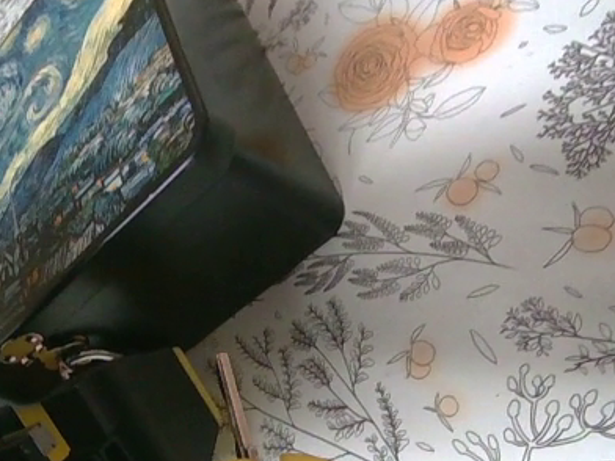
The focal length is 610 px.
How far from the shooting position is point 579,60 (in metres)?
0.218

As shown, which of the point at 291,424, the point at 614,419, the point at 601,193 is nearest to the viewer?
the point at 614,419

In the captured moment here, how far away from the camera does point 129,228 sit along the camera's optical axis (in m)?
0.201

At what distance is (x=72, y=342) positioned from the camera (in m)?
0.239

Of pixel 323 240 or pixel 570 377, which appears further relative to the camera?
pixel 323 240

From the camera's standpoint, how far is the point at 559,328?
0.635ft

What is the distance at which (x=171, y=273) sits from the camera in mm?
230

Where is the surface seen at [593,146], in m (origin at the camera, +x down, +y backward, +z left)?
(-0.027, -0.205, -0.092)

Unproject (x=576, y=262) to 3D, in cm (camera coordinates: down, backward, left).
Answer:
(1.0, -19.7, -8.4)

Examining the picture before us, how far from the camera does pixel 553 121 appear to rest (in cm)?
21.6

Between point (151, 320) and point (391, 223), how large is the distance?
0.106 metres

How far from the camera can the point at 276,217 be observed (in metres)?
0.228

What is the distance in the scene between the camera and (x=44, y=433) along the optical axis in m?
0.180

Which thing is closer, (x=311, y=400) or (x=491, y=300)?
(x=491, y=300)

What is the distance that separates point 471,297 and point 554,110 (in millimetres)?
70

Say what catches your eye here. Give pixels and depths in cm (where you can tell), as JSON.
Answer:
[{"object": "thin key", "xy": [236, 413]}, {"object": "painted box", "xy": [66, 146], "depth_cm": 24.1}]

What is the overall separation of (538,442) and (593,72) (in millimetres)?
122

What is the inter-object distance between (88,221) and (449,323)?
13.2 centimetres
